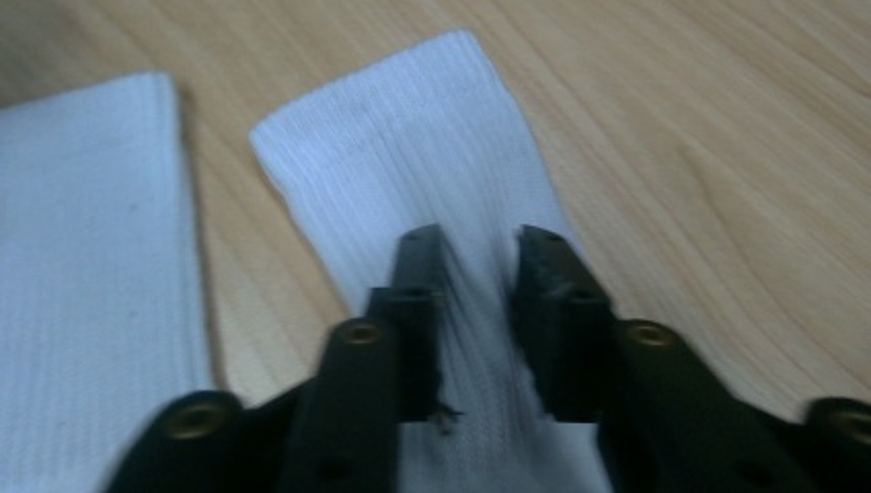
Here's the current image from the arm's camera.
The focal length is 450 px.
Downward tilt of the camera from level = 71 deg
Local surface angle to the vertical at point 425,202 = 84 deg
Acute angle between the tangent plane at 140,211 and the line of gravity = 87 deg
